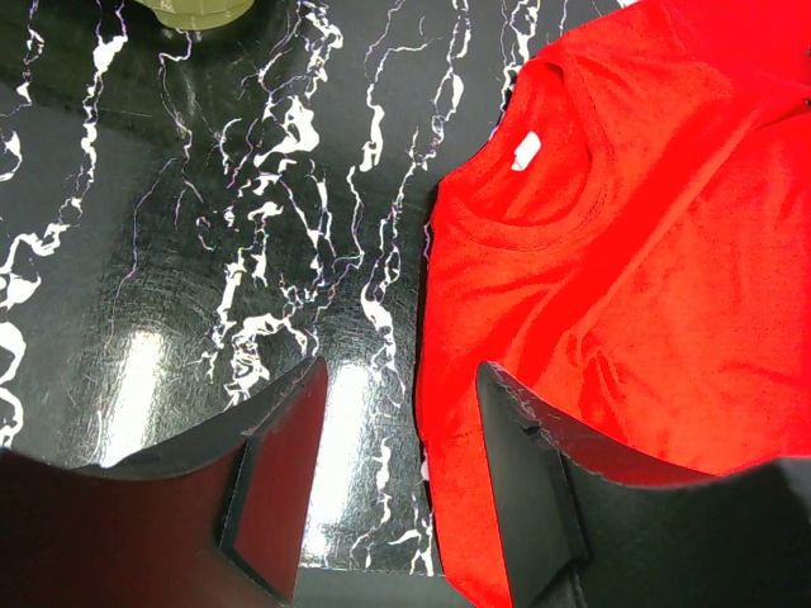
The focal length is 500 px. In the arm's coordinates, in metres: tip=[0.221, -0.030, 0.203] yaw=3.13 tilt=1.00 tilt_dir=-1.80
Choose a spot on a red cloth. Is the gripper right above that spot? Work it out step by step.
Red cloth: pixel (629, 271)
Going straight down, the gripper lands at: (310, 363)
Error right in the image ≈ 0.258 m
Error up in the image ≈ 0.079 m
Image right, in the arm's axes = (cos(yaw), sin(yaw)) = (cos(3.13), sin(3.13)) = (-1.000, 0.012)
Image up, in the arm's axes = (-sin(yaw), cos(yaw)) = (-0.012, -1.000)
Move = error right · image right + error up · image up = 0.258 · (-1.000, 0.012) + 0.079 · (-0.012, -1.000) = (-0.259, -0.076) m
Goal = tip + move = (0.221, -0.030) + (-0.259, -0.076) = (-0.038, -0.106) m
Length of the move = √((-0.259)² + (-0.076)²) = 0.270 m
Lined up (within 0.02 m)? 0.270 ≥ 0.02, so no
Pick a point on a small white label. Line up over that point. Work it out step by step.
Small white label: pixel (527, 148)
Going straight down, the gripper lands at: (310, 363)
Error right in the image ≈ 0.164 m
Error up in the image ≈ 0.172 m
Image right, in the arm's axes = (cos(yaw), sin(yaw)) = (cos(3.13), sin(3.13)) = (-1.000, 0.012)
Image up, in the arm's axes = (-sin(yaw), cos(yaw)) = (-0.012, -1.000)
Move = error right · image right + error up · image up = 0.164 · (-1.000, 0.012) + 0.172 · (-0.012, -1.000) = (-0.166, -0.170) m
Goal = tip + move = (0.221, -0.030) + (-0.166, -0.170) = (0.055, -0.200) m
Length of the move = √((-0.166)² + (-0.170)²) = 0.238 m
Lined up already (within 0.02 m)? 0.238 ≥ 0.02, so no
